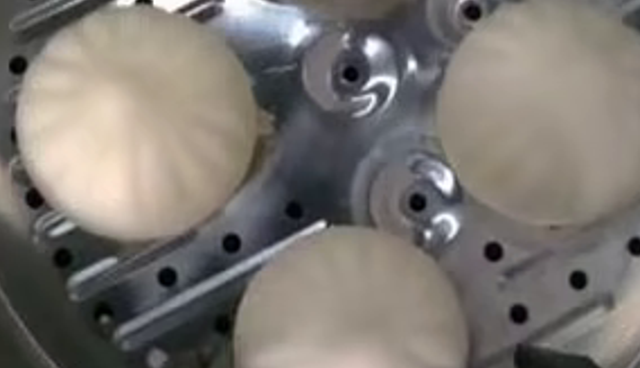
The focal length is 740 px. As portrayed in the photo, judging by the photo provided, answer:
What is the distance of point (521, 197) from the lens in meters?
0.24

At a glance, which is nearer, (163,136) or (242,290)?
(163,136)

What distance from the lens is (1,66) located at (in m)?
0.27

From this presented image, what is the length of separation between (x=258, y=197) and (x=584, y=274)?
0.389ft

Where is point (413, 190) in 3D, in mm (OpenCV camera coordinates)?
(33, 2, 261)

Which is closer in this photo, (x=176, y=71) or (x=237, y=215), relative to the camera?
(x=176, y=71)

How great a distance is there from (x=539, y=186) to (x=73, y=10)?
0.18m

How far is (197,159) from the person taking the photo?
0.23 m

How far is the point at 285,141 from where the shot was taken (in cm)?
26.5

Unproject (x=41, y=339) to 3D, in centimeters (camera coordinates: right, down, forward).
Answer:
(-9.1, 5.1, 24.4)

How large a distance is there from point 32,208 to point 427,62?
0.490ft

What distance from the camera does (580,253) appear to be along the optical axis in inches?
10.04

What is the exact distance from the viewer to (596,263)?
0.835 ft

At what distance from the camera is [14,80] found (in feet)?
0.88

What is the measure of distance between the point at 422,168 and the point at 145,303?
0.354ft

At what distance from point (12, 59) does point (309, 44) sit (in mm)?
107

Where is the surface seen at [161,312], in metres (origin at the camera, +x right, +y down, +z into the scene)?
(-0.055, 0.044, 0.257)

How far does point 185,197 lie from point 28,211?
66 mm

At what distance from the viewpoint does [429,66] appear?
0.27 m

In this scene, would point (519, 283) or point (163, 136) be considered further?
point (519, 283)

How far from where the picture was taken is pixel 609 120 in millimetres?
224
